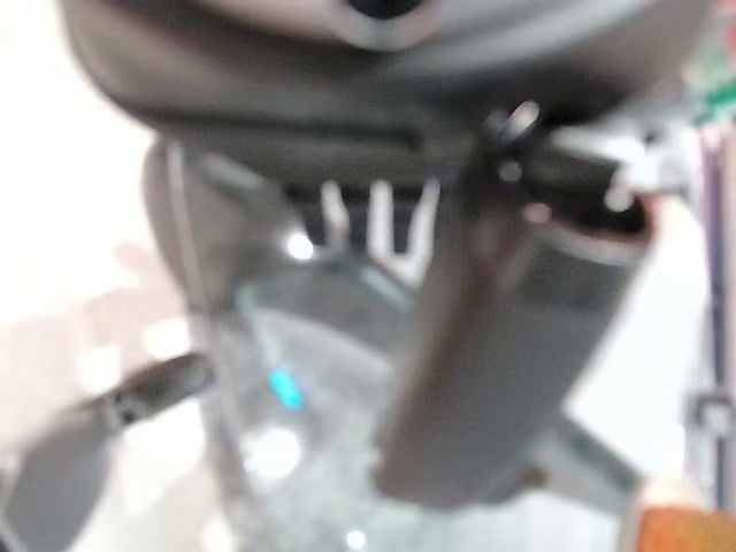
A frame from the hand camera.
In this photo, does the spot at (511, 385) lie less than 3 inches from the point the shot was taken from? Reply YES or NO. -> YES.
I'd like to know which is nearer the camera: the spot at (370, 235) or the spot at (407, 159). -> The spot at (407, 159).
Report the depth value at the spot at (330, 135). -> ~2.4 inches.
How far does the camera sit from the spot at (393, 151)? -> ~2.6 inches.
